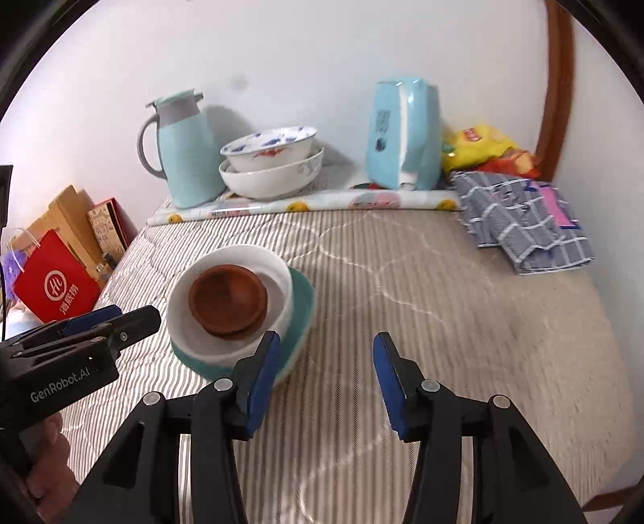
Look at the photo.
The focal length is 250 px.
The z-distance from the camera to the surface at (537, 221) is 30 centimeters.
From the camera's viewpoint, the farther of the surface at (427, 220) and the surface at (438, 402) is the surface at (427, 220).
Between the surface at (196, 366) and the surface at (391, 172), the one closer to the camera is the surface at (196, 366).
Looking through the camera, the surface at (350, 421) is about 19 centimeters away.
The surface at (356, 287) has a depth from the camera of 29 centimeters.
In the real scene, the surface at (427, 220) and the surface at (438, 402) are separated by 35 centimeters, point to point.
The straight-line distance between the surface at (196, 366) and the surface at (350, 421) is 14 centimeters.
